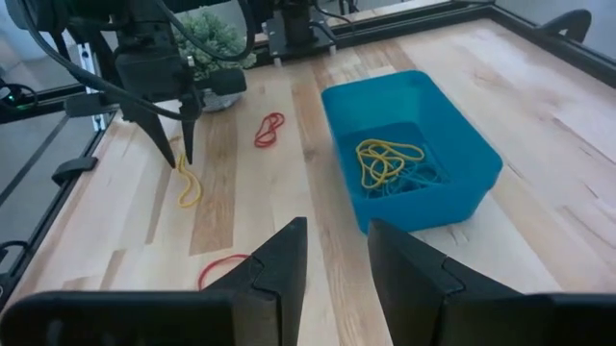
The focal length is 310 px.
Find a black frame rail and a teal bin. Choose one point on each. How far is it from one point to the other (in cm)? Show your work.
Black frame rail: at (409, 22), depth ≈ 60.9 cm
Teal bin: at (392, 107), depth ≈ 39.8 cm
Gap in the image plane ≈ 23.1 cm
Depth gap = 60.9 - 39.8 = 21.1 cm
Total distance = √(gap in the image plane² + depth gap²) = √(23.1² + 21.1²) = 31.3 cm
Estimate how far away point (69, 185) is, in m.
0.433
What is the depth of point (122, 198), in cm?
39.4
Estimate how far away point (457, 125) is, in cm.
30.9
